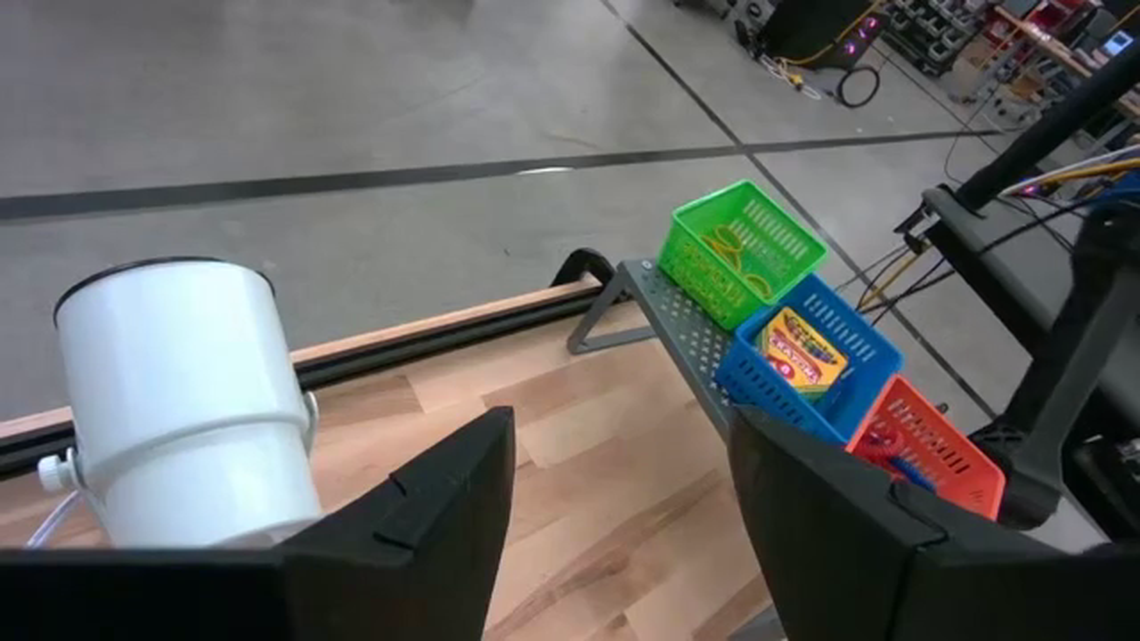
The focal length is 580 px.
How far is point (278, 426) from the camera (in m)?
0.301
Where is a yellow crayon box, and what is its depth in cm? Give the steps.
Pixel: (797, 349)
Opposite edges: (766, 324), (832, 384)
Size in pixels = √((832 − 766)² + (384 − 324)²) = 89 px
Real size ≈ 7.3 cm
Depth = focal length × real size / size in pixels = 580 × 7.3 / 89 = 47.6 cm
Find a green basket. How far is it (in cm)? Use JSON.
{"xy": [777, 250], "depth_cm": 57.4}
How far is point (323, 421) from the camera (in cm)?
46.0
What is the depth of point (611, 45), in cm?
333.7
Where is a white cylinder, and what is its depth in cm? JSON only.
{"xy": [187, 403], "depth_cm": 27.5}
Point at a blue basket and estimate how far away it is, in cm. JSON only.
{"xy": [757, 389], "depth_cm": 44.1}
